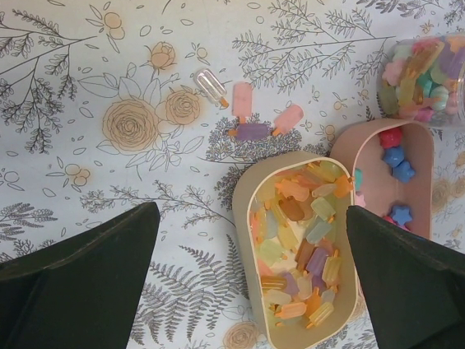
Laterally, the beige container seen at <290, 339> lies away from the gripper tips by 3.7 cm right.
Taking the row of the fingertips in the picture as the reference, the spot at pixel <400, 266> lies below it.
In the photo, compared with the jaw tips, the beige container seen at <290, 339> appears lower.
